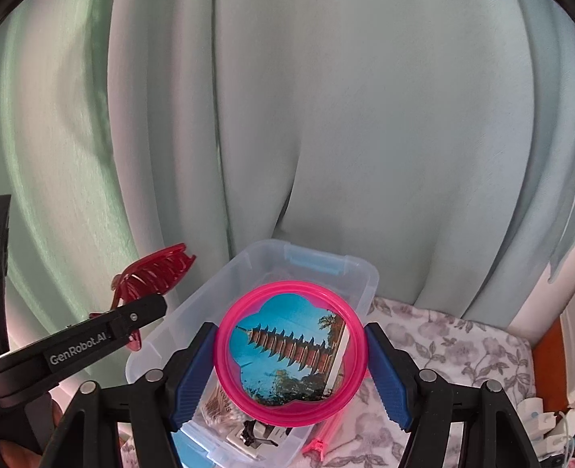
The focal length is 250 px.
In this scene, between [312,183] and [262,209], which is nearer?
[312,183]

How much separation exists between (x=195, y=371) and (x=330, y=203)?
0.995 ft

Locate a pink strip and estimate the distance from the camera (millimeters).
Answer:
(326, 431), 238 millimeters

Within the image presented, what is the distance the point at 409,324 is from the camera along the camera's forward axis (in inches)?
15.51

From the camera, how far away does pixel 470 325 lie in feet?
1.162

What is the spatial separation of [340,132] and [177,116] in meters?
0.214

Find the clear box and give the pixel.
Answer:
(360, 276)

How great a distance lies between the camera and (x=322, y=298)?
11.4 cm

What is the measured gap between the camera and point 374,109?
254 millimetres

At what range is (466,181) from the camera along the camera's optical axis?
24.7cm

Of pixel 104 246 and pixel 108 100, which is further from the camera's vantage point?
pixel 104 246

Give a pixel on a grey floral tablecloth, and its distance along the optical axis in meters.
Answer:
(444, 362), 0.309 meters

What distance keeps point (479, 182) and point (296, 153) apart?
9.88 inches

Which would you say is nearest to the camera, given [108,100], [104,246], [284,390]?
[284,390]

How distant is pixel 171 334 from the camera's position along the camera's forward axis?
0.265 m

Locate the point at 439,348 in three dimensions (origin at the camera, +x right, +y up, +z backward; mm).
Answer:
(267, -191, -337)

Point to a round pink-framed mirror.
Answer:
(289, 348)

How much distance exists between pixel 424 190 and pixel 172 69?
1.206 ft

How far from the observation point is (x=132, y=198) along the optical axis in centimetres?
26.0

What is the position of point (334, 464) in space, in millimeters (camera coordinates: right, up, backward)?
(60, -287, -206)

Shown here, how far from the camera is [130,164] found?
25.2 cm
